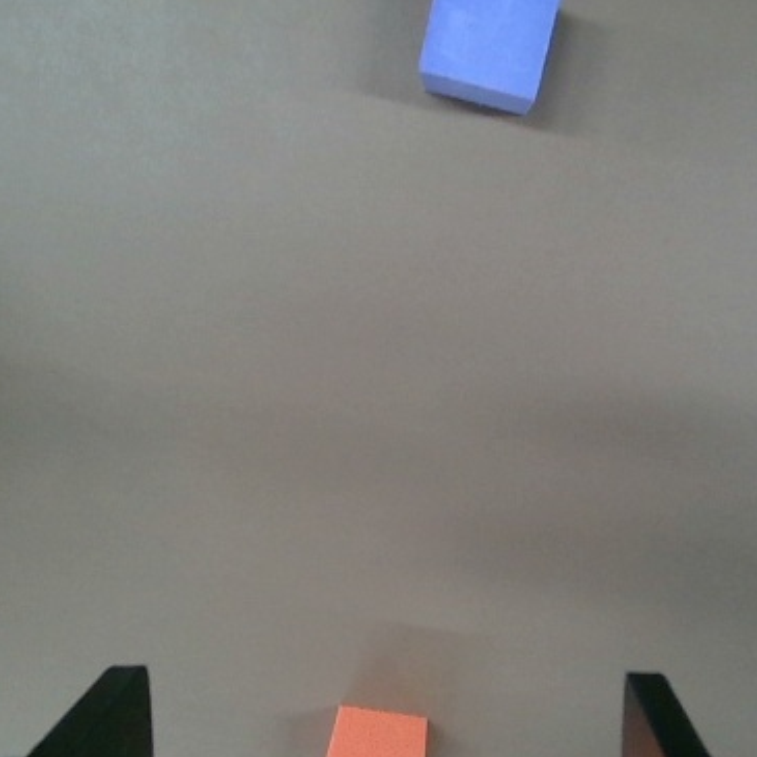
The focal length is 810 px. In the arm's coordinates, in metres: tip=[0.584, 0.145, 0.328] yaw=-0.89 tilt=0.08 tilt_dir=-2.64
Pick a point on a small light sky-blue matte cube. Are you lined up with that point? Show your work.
Small light sky-blue matte cube: at (494, 3)
Going straight down, the gripper lands at: (431, 387)
Gap right in the image ≈ 0.034 m
Gap up in the image ≈ 0.201 m
Image right, in the arm's axes = (cos(yaw), sin(yaw)) = (cos(-0.89), sin(-0.89)) = (0.629, -0.777)
Image up, in the arm's axes = (-sin(yaw), cos(yaw)) = (0.777, 0.629)
Move = gap right × image right + gap up × image up = 0.034 × (0.629, -0.777) + 0.201 × (0.777, 0.629) = (0.178, 0.100) m
New position = tip + move = (0.584, 0.145) + (0.178, 0.100) = (0.762, 0.245) m
Length of the move = √(0.178² + 0.100²) = 0.204 m
Lined up (within 0.02 m)? 0.204 ≥ 0.02, so no
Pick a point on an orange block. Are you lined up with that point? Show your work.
Orange block: at (374, 755)
Going straight down, the gripper lands at: (431, 387)
Gap right in the image ≈ -0.037 m
Gap up in the image ≈ -0.226 m
Image right, in the arm's axes = (cos(yaw), sin(yaw)) = (cos(-0.89), sin(-0.89)) = (0.629, -0.777)
Image up, in the arm's axes = (-sin(yaw), cos(yaw)) = (0.777, 0.629)
Move = gap right × image right + gap up × image up = -0.037 × (0.629, -0.777) + (-0.226) × (0.777, 0.629) = (-0.199, -0.113) m
New position = tip + move = (0.584, 0.145) + (-0.199, -0.113) = (0.385, 0.032) m
Length of the move = √((-0.199)² + (-0.113)²) = 0.229 m
Lined up (within 0.02 m)? 0.229 ≥ 0.02, so no
